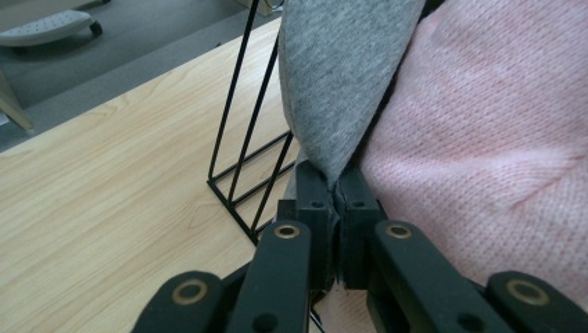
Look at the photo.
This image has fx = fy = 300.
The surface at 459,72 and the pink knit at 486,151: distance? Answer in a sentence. The real-world distance between the surface at 459,72 and the pink knit at 486,151 is approximately 2.1 centimeters.
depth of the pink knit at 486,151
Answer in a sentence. The distance between the lens and the pink knit at 486,151 is 7.3 centimeters.
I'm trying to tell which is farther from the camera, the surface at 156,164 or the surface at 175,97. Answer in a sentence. Of the surface at 156,164 and the surface at 175,97, the one sitting further away is the surface at 175,97.
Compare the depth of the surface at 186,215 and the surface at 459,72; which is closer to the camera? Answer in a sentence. Of the surface at 186,215 and the surface at 459,72, the one in front from the camera's view is the surface at 459,72.
